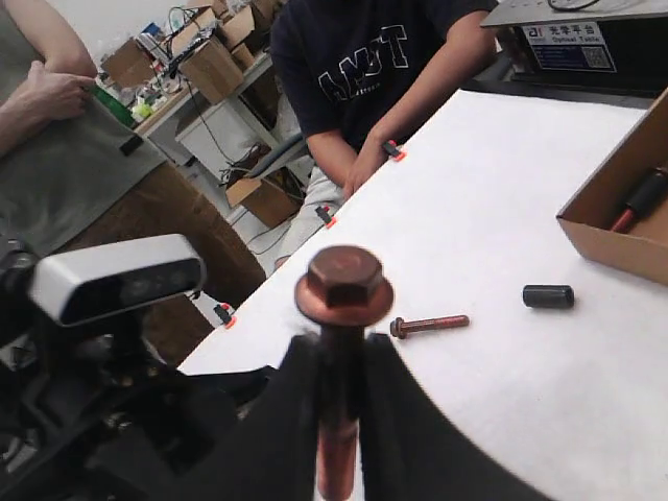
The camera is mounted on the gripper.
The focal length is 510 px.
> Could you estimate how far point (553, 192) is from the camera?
Roughly 45.6 cm
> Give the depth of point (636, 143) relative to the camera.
Roughly 38.5 cm
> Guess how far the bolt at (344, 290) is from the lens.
Roughly 9.1 cm
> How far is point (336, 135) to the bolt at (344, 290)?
Roughly 96.5 cm
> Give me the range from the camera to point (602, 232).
Roughly 34.0 cm
